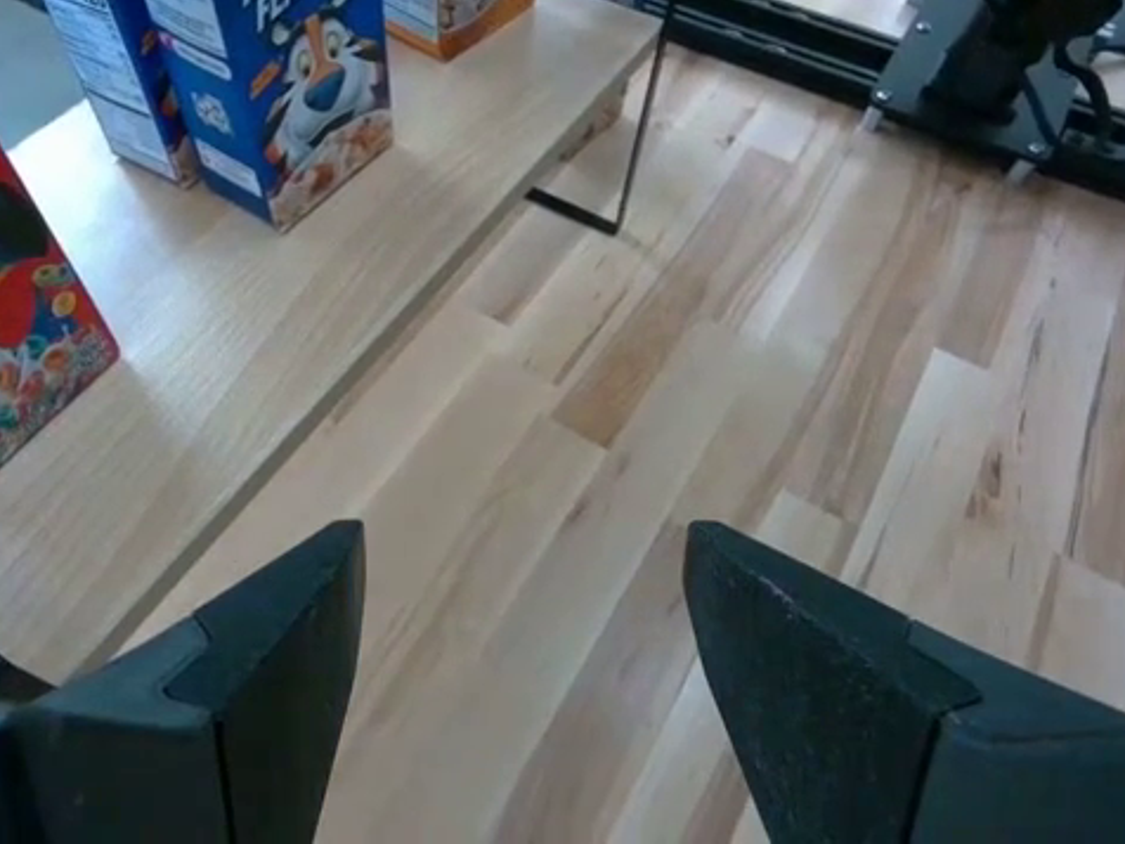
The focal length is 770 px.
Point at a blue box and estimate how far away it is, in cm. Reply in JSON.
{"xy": [275, 53], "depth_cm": 25.2}
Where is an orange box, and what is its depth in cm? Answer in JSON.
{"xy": [438, 29], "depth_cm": 35.3}
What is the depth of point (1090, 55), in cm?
58.4
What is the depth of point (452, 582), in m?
0.384
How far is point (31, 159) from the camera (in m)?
0.327
